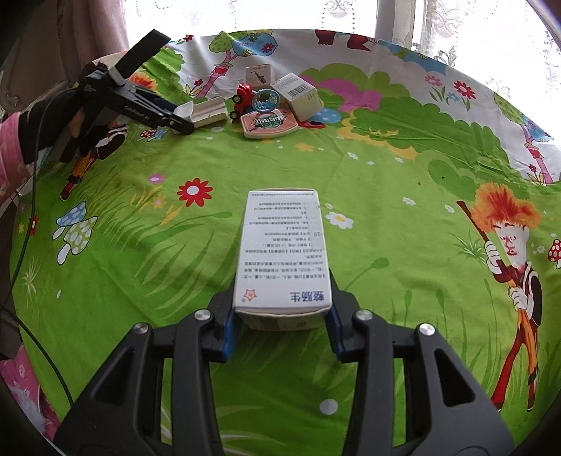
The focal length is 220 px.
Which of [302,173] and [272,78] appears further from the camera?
[272,78]

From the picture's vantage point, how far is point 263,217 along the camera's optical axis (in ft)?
0.35

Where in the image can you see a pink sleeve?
(11, 147)

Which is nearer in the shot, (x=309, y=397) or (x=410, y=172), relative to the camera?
(x=309, y=397)

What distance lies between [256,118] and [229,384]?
0.862 ft

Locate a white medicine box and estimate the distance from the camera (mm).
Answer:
[284,252], 94 mm

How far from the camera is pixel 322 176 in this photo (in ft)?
0.63

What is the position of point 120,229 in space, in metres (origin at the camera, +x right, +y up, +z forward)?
(-0.144, -0.010, 0.152)

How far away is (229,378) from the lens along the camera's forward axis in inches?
3.47

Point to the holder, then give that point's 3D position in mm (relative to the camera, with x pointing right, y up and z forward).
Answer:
(207,110), at (-110, 156, 272)

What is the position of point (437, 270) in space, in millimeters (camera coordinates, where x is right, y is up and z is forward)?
(113, -39, 126)

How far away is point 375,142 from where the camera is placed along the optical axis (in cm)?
23.5

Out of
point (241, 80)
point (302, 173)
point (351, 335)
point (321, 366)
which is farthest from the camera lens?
point (241, 80)

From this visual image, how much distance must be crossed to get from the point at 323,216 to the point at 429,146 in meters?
0.19

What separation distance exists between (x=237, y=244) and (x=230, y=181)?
70 mm

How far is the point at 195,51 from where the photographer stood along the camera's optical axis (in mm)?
330

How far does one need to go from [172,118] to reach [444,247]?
1.047 ft

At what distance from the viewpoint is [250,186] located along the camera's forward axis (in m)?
0.18

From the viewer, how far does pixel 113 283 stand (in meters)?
0.12

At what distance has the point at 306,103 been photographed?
0.819 ft
